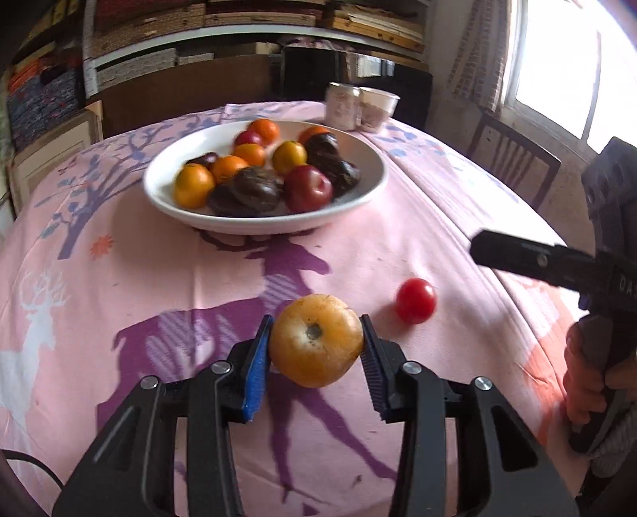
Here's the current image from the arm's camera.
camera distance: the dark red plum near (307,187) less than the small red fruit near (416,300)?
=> nope
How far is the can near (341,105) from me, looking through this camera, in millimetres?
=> Its depth is about 372 mm.
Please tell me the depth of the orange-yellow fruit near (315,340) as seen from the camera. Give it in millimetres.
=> Close to 96 mm.
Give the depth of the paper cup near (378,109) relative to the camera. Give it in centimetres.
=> Approximately 37.7 cm.
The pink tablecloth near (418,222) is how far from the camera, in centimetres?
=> 23.1 cm or so.
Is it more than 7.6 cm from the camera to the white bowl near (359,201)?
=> yep
